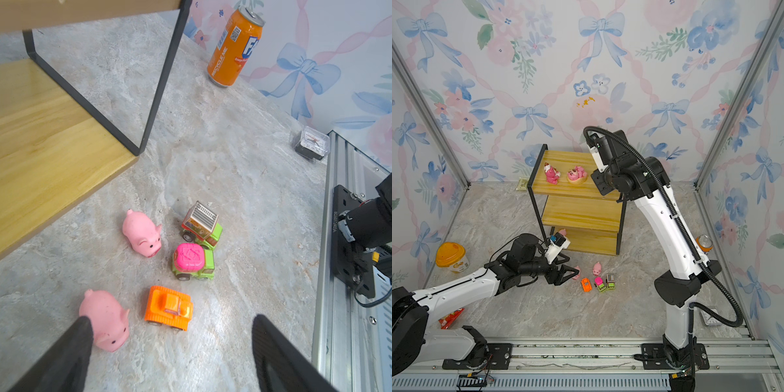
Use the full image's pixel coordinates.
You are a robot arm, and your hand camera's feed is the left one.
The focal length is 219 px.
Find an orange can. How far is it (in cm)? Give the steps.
Location: (234, 48)
Endpoints: (220, 38), (250, 54)
Apparent span = sqrt((250 - 220)^2 + (54 - 38)^2) = 34 px
True span ≈ 6.4 cm
Distance = focal length * true span / apparent span = 219 * 6.4 / 34 = 41.2 cm
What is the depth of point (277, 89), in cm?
57.6
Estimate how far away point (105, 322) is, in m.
0.172
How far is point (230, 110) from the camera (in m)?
0.440
